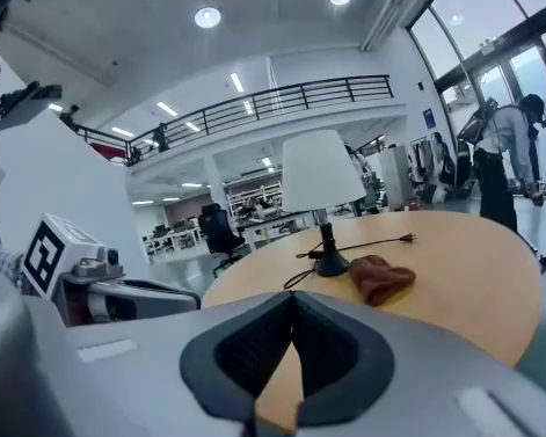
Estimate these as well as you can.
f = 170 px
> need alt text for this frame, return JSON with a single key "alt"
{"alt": "Wide-angle view past a gripper to a round wooden table in a large open workspace with a railed upper level"}
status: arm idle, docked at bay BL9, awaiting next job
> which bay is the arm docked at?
Bay BL9
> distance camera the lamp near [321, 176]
0.34 metres.
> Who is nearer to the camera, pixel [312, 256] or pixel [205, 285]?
Pixel [312, 256].
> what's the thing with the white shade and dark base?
It's a table lamp.
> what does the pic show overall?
A gripper's-eye view of a round wooden table holding a lamp and a reddish-brown cloth-like item, in a bright open office with a mezzanine and a person standing off to the right.
